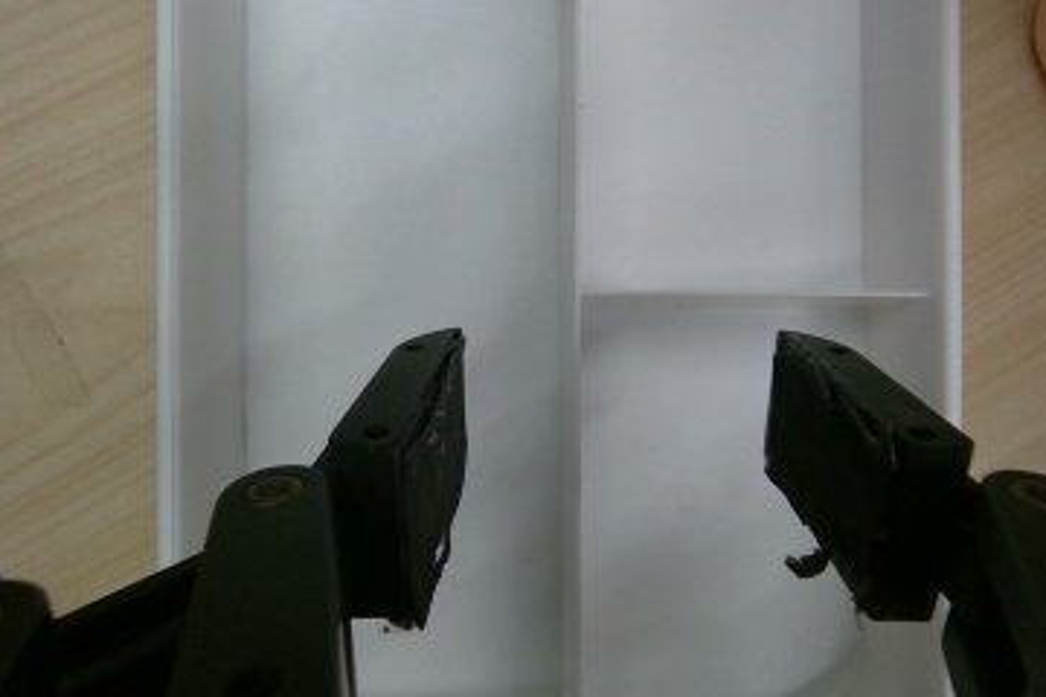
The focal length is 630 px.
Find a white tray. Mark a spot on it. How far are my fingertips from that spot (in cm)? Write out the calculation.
Where the fingertips would meet: at (620, 390), depth ≈ 11.4 cm
White tray: at (629, 181), depth ≈ 15.3 cm
Forward = object depth − fingertip depth = 15.3 − 11.4 = 3.9 cm
Right of the fingertips ≈ 0.5 cm
Down from the fingertips ≈ -4.8 cm
Straight-line distance = √(forward² + right² + down²) = √(3.9² + 0.5² + (-4.8)²) = 6.2 cm
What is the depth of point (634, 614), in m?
0.153
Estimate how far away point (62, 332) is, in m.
0.141
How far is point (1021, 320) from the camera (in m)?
0.159
